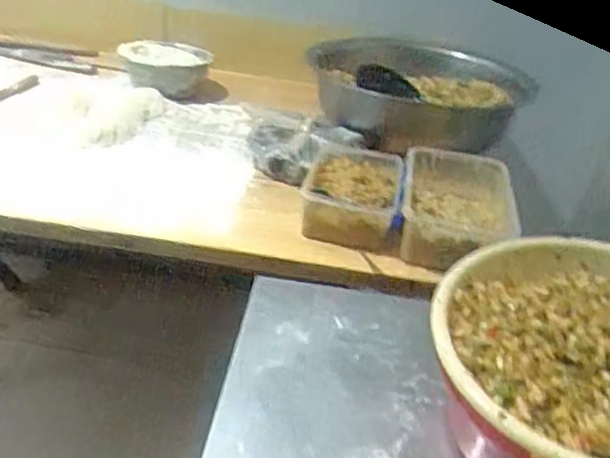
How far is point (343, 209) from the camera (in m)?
0.98
